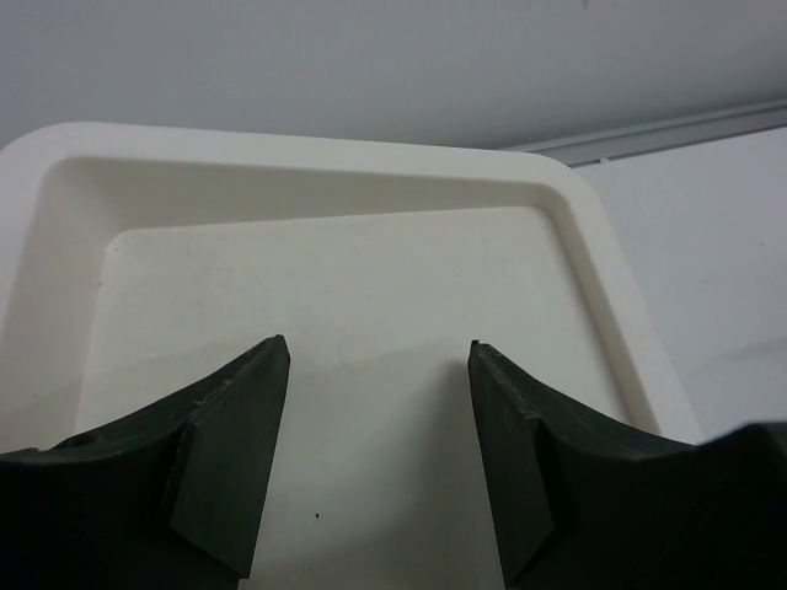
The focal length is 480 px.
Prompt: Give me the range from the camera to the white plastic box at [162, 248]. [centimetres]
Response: 16.9 cm

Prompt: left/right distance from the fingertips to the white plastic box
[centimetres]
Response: 7.6 cm to the left

